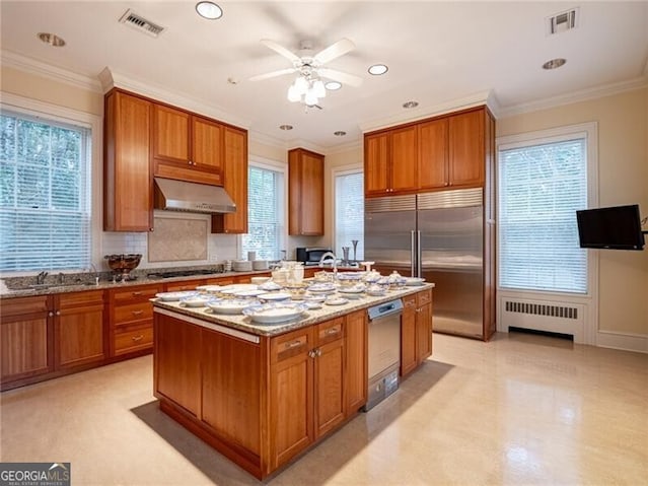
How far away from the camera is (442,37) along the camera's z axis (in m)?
3.07

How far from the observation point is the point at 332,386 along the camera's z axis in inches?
86.4

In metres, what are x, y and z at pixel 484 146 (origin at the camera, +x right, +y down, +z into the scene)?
(2.05, -1.23, 4.26)

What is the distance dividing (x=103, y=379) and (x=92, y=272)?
1301mm

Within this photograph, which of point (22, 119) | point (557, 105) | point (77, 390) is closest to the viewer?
point (77, 390)

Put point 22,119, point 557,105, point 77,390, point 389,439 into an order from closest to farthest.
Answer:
point 389,439, point 77,390, point 22,119, point 557,105

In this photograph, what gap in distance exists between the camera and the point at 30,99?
347cm

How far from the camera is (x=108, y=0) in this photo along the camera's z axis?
2.62 meters

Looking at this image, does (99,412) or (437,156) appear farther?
(437,156)

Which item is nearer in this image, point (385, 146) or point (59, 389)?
point (59, 389)

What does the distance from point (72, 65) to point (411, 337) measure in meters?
4.50

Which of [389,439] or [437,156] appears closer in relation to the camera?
[389,439]

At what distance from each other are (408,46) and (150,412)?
12.8 feet

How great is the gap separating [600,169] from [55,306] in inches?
247

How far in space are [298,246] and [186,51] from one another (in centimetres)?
396

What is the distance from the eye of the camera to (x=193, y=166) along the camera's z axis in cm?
448

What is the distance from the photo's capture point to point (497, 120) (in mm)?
4839

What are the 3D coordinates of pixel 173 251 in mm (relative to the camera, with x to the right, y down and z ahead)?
(-2082, 112, 4633)

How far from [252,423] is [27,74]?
4167 mm

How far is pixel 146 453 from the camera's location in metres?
2.07

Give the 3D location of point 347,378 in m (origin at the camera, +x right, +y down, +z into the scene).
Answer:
(0.16, 0.94, 2.32)

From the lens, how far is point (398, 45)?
10.5 ft

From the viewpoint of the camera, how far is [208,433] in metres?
2.14
